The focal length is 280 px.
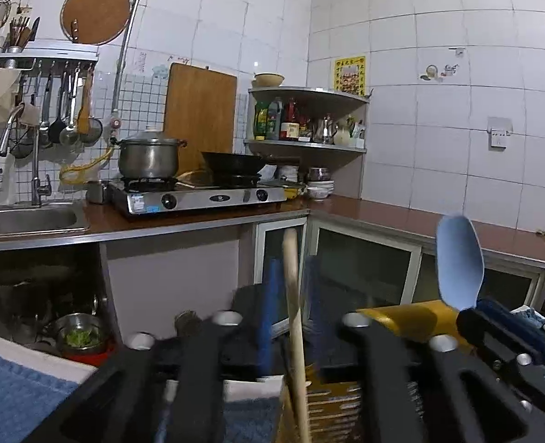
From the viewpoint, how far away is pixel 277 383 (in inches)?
11.33

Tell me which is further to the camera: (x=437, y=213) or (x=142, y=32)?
(x=437, y=213)

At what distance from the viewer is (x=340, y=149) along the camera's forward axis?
1.56m

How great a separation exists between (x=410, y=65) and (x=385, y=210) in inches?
35.32

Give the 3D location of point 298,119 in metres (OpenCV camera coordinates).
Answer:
(0.157, -0.621, 1.647)

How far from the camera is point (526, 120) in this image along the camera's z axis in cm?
93.7

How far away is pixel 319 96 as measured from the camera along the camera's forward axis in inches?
60.85

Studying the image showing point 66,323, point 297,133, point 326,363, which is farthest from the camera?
point 297,133

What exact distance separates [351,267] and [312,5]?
2019mm

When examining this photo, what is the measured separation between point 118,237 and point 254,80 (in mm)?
1323

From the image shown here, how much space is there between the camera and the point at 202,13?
1.26 metres

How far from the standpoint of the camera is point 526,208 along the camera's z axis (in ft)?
3.33

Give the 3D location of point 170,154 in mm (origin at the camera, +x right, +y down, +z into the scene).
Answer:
(-386, -244, 1003)

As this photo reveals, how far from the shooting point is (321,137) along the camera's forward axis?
1.59 m

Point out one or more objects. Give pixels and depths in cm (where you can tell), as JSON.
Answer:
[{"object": "gas stove", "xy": [199, 197], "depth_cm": 100.0}, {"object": "yellow slotted basket", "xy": [332, 407]}, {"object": "corner shelf", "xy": [305, 119], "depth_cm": 167.8}, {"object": "wooden stick handle", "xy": [296, 329]}, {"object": "sink", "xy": [19, 222]}]

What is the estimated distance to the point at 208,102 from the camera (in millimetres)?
1441

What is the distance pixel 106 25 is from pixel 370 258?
1615 mm

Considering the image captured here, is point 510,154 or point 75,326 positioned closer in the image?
point 75,326
